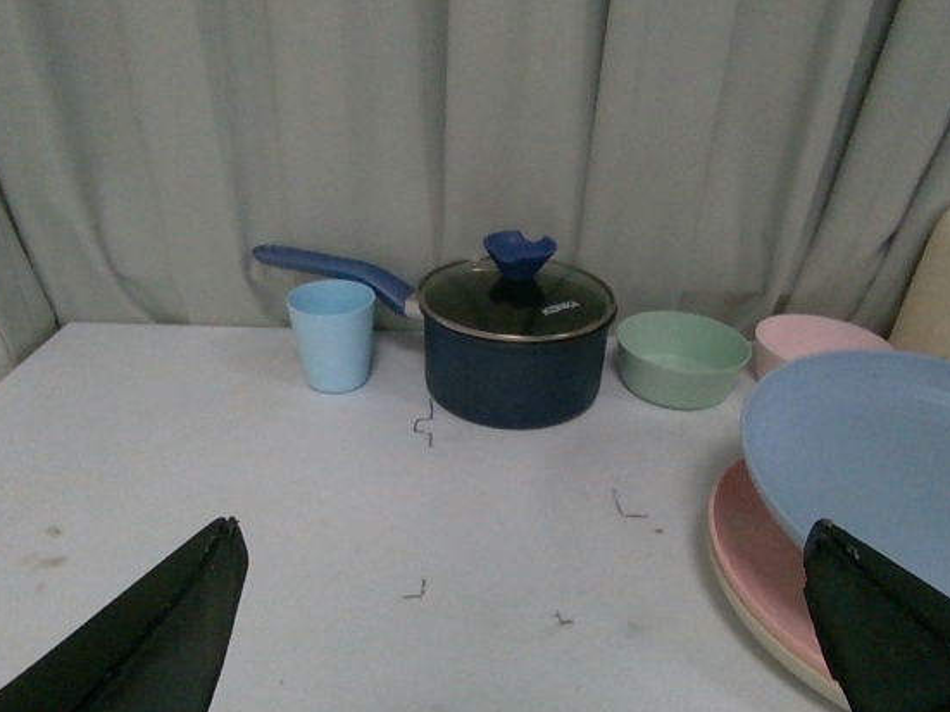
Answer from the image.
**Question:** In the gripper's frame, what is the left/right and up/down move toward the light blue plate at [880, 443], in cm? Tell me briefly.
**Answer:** The gripper should go 26.5 cm right and 18.2 cm down.

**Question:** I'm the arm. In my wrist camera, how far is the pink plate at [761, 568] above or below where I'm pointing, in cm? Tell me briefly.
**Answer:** Just 23.8 cm down.

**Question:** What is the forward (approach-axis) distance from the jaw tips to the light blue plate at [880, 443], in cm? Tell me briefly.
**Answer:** Something like 27.7 cm.

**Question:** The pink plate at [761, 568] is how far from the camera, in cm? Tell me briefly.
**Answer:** Looks like 41.7 cm.

